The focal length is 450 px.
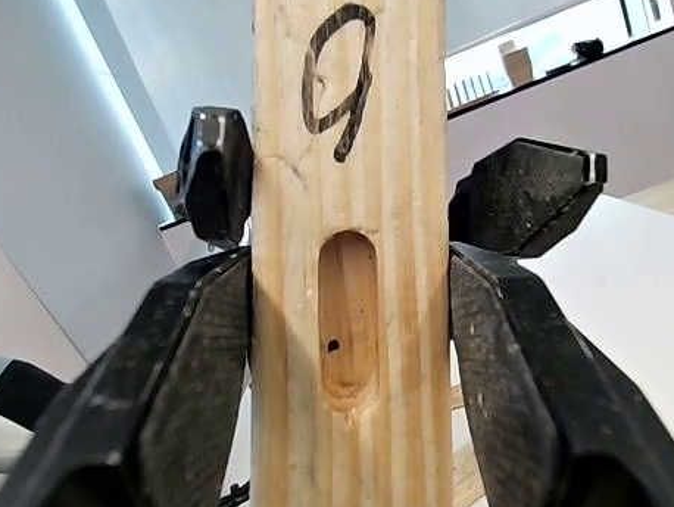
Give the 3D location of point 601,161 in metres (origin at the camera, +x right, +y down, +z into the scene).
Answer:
(0.063, -0.022, 0.106)

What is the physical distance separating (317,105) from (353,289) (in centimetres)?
3.9

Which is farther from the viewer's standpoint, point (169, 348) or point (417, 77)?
point (417, 77)

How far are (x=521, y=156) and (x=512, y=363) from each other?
3.32 inches

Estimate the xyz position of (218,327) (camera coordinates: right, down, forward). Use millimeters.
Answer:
(-20, 12, 75)

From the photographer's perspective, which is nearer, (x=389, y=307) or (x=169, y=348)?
(x=169, y=348)

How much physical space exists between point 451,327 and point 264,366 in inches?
1.51

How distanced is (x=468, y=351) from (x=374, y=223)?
3.0 centimetres

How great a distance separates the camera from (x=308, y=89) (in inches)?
3.63

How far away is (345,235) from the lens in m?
0.093

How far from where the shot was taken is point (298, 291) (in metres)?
0.090

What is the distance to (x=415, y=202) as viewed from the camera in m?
0.090

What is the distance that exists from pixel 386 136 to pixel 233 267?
0.040 metres

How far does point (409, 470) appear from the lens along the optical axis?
8.9cm

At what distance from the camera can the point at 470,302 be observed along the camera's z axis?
0.081m

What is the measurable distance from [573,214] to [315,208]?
7.0 centimetres

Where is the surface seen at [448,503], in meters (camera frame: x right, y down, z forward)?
(0.022, 0.050, 0.091)

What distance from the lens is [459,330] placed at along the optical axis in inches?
3.38

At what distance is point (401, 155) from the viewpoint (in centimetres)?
9.1

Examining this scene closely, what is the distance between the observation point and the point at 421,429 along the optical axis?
0.090 metres
